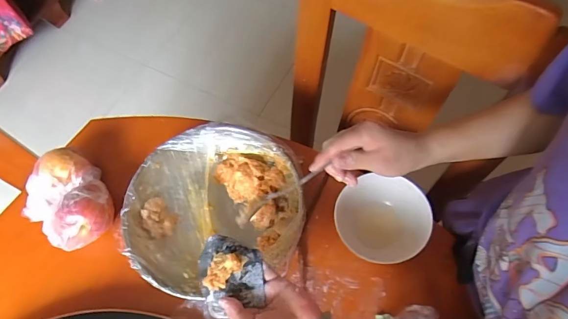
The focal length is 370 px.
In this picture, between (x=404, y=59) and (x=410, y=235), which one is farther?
(x=404, y=59)

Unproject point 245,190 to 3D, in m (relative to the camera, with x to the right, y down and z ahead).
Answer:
(-0.062, 0.050, 0.591)

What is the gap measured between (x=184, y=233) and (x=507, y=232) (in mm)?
405

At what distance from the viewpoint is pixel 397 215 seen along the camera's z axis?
546mm

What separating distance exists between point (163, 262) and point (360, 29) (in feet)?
1.503

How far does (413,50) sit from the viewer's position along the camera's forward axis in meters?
0.554

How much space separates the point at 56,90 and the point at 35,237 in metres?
1.512

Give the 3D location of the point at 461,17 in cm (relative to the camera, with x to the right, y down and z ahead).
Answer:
(22.6, -18.1, 46.7)

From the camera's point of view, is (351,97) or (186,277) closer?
(186,277)

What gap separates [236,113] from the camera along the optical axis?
160.2cm

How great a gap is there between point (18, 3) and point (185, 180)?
169.0 cm

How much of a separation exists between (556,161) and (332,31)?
1.412 ft

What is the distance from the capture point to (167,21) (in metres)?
1.952

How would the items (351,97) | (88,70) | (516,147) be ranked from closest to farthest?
(516,147) → (351,97) → (88,70)

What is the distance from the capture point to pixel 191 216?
0.554m

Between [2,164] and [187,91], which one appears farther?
[187,91]

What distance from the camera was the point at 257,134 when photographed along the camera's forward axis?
0.581m

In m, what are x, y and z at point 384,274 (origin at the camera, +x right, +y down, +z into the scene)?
(0.145, 0.167, 0.531)

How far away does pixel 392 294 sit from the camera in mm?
518

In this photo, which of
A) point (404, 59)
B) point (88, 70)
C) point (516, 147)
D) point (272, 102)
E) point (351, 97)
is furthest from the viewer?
point (88, 70)

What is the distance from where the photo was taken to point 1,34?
1.580 metres

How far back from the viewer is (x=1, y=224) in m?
0.620

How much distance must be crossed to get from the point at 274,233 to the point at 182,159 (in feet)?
0.633
